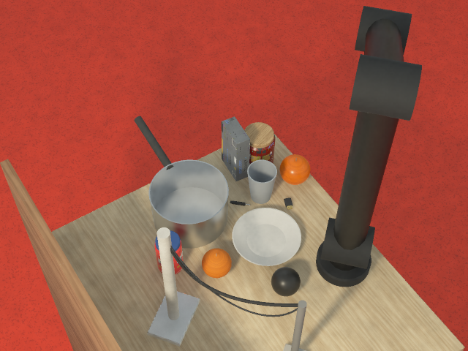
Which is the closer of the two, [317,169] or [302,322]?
[302,322]

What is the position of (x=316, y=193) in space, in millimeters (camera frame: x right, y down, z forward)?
(223, 48, 2000)

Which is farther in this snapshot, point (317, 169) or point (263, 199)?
point (317, 169)

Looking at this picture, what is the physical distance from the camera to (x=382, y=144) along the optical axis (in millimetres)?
1428

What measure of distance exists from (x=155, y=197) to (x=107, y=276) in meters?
0.240

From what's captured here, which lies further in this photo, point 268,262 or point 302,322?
point 268,262

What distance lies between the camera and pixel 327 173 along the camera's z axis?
10.401 feet

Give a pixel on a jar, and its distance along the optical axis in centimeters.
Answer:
(261, 142), 195.3 centimeters

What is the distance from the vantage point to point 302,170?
1963 mm

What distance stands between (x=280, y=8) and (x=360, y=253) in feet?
7.647

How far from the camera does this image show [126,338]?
5.712ft

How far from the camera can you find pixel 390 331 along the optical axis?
1.756 metres

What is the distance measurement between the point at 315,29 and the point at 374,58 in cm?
244.6

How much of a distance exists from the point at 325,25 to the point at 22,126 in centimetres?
156.5

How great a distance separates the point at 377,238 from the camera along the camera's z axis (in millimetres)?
2974

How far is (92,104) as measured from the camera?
3.406 metres

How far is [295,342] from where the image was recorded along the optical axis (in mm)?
1622

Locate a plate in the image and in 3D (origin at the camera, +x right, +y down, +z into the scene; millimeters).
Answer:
(266, 236), at (84, 157, 1910)

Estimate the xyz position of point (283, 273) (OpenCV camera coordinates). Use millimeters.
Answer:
(117, 232, 1770)
